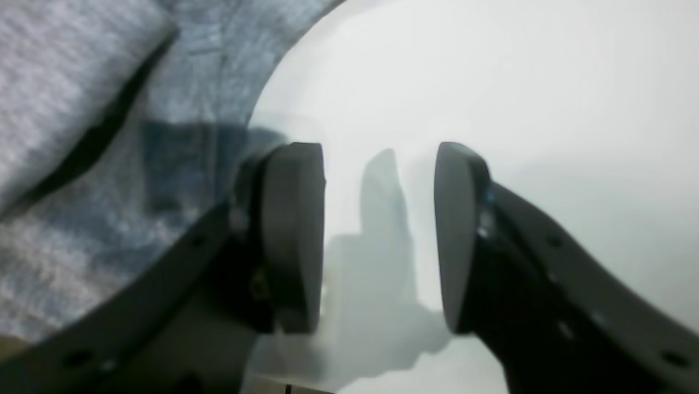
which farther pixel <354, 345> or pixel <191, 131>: Pixel <354, 345>.
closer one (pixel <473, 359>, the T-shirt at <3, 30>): The T-shirt at <3, 30>.
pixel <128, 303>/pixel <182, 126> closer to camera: Pixel <128, 303>.
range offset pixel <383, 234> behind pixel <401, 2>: 27 mm.
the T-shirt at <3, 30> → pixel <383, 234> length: 113 mm.
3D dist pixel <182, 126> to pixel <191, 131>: 3 mm.
